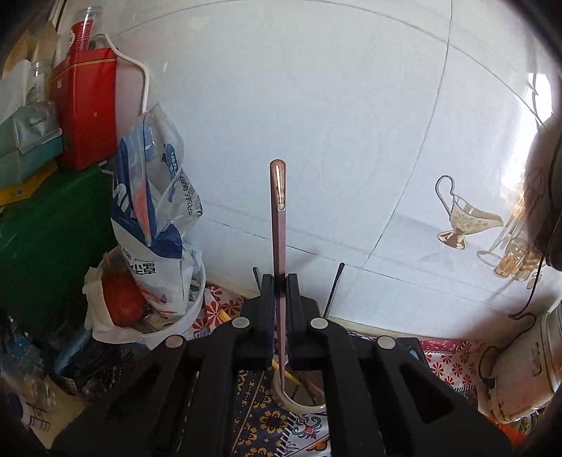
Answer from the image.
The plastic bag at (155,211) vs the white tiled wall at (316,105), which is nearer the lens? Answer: the plastic bag
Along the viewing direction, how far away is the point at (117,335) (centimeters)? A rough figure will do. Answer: about 19 cm
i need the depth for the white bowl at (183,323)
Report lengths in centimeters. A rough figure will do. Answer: about 25 cm
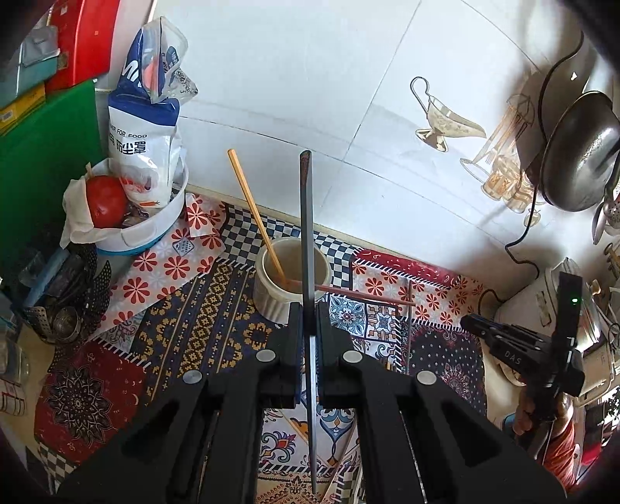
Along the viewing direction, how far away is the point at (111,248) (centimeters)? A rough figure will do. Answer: about 23 cm
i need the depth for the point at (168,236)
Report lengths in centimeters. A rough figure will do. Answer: about 33 cm
